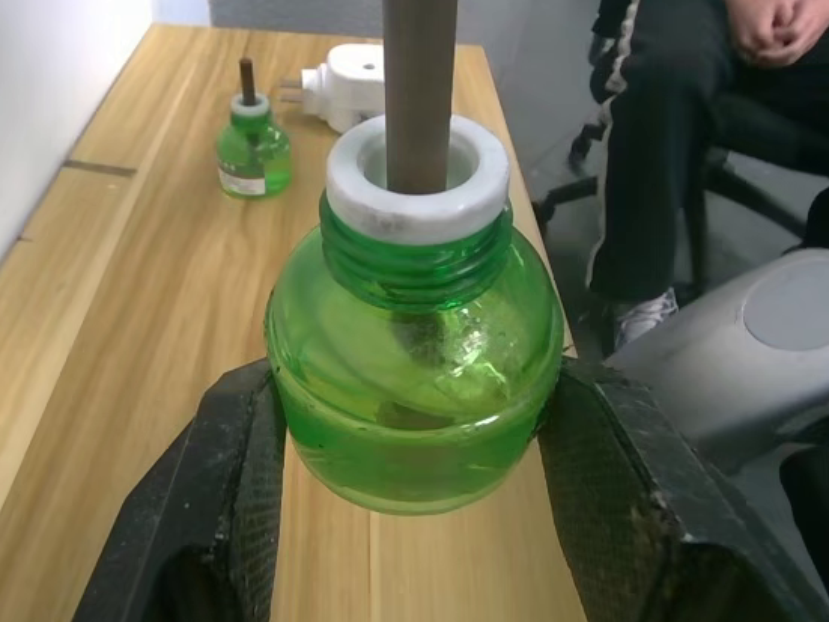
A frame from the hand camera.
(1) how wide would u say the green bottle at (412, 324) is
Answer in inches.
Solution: Around 1.6in
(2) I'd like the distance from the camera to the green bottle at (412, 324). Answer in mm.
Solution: Around 75mm
